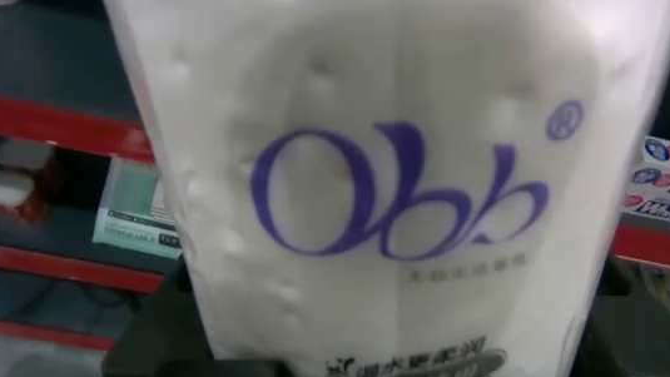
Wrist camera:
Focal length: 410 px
closer to camera: the point at column 5, row 124 or the point at column 74, row 159? Answer in a sentence.
Answer: The point at column 5, row 124 is in front.
Depth estimate for the point at column 628, row 223, please. Answer in a sentence.
Answer: It's about 43.2 cm away.
Give an estimate of the distance between the point at column 74, row 159 and the point at column 5, row 124. Answer in a sentence.
Answer: The distance is about 46.1 cm.
Any idea how far the point at column 73, row 242 is from the point at column 628, row 223? Tell me briefly.
Answer: About 86.6 cm, straight-line.
